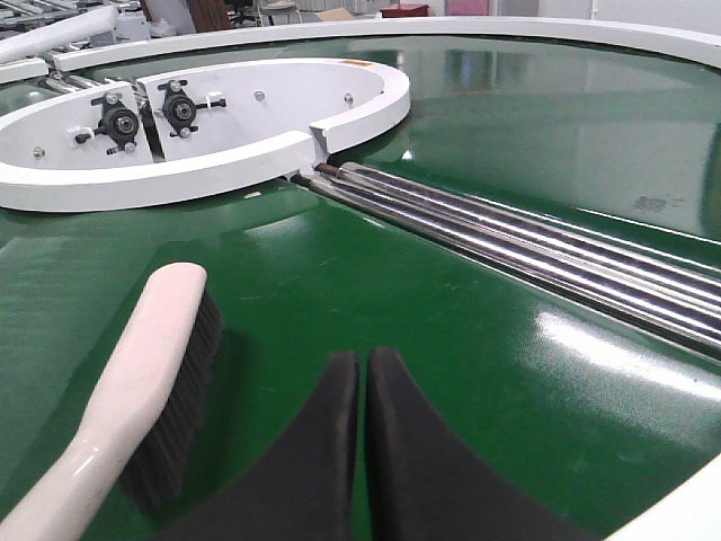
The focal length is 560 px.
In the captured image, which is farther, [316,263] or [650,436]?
[316,263]

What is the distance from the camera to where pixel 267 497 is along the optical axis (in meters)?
0.07

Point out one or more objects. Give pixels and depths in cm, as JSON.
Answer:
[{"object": "steel rollers", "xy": [508, 242], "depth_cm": 47.3}, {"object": "broom", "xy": [134, 367], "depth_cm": 27.2}]

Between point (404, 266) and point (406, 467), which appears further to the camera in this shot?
point (404, 266)

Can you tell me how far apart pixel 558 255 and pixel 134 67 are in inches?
50.95

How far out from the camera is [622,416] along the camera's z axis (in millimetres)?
288

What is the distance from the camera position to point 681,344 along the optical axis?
0.34m

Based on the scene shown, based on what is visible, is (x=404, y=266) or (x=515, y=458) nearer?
(x=515, y=458)

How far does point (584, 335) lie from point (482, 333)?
0.06m

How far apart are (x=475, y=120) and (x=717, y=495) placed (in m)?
0.62

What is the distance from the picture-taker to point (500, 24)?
135.7 centimetres

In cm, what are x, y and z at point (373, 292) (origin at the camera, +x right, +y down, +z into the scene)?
(1.0, 3.0, 41.5)

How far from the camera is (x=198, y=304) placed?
33.4 cm

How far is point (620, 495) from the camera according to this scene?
0.25m

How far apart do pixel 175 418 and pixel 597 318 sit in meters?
0.26

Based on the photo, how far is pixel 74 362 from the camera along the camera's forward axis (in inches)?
14.83

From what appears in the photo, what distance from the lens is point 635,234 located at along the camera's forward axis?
46.5 cm

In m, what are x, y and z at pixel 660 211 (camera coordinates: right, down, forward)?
(0.264, -0.036, 0.496)
